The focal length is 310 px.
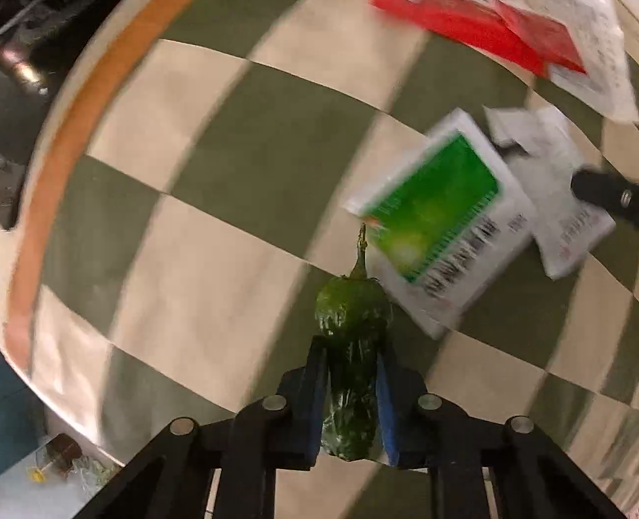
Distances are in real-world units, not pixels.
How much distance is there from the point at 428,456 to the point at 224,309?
10.5 cm

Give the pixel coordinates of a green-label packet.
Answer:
(440,220)

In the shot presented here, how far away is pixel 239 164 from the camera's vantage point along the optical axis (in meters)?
0.134

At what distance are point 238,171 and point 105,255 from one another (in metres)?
0.086

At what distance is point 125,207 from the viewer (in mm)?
133

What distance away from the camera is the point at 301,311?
134 millimetres

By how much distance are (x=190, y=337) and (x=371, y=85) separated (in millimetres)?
153

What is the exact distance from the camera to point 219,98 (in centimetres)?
13.4

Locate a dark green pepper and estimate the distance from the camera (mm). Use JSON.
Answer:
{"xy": [352, 354], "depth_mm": 106}

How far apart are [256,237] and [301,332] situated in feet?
0.155

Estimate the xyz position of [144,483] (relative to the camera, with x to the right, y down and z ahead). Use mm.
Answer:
(-45, 55, 50)

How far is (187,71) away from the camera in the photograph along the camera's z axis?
133 millimetres

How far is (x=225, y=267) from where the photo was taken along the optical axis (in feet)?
0.438

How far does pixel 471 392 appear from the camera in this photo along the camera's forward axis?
0.438 feet

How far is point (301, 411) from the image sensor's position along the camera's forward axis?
0.077 metres

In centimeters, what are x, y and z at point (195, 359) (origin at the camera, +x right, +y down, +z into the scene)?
(-6.1, 4.8, 13.3)
